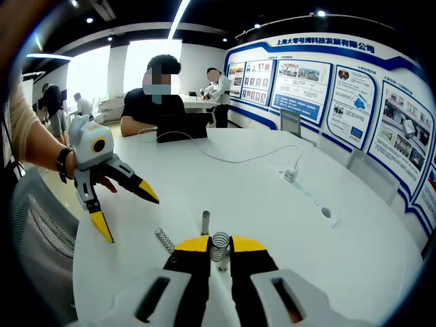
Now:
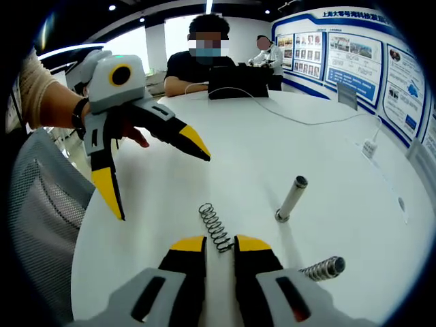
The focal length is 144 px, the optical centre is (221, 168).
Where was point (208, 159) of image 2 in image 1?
[157, 202]
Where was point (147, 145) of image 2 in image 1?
[115, 191]
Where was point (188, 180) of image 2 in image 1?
[146, 215]
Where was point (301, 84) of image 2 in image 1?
[247, 111]
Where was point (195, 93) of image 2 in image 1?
[146, 134]
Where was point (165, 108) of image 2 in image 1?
[127, 167]
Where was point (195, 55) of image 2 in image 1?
[148, 93]
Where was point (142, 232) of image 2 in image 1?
[122, 249]
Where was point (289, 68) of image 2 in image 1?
[238, 96]
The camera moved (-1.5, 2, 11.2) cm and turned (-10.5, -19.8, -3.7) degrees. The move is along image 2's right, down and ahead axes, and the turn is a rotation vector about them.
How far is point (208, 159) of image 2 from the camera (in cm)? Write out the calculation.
In image 1: (157, 202)
Lens distortion: too large to triangulate
Estimated depth ≈ 16.6 cm
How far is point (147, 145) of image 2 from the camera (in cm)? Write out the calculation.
In image 1: (115, 191)
Lens distortion: too large to triangulate
Estimated depth ≈ 20.3 cm
